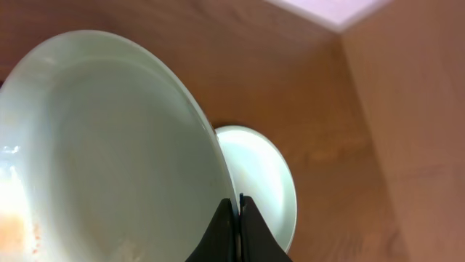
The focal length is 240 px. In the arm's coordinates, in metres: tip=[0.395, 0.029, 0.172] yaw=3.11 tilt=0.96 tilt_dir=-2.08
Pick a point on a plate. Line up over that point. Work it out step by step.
Plate: at (113, 160)
Spot straight below the gripper: (201, 218)
Offset right in the image ≈ -0.040 m
Offset up in the image ≈ 0.029 m
Image right, in the arm's axes = (cos(yaw), sin(yaw)) = (cos(3.11), sin(3.11)) = (-1.000, 0.032)
Image up, in the arm's axes = (-sin(yaw), cos(yaw)) = (-0.032, -1.000)
Move = offset right * image right + offset up * image up = -0.040 * (-1.000, 0.032) + 0.029 * (-0.032, -1.000) = (0.039, -0.030) m
New position = tip + move = (0.395, 0.029) + (0.039, -0.030) = (0.434, -0.001) m
Length of the move = sqrt(0.039^2 + (-0.030)^2) = 0.049 m
Lined up before the move (within 0.02 m)? 0.049 >= 0.02, so no
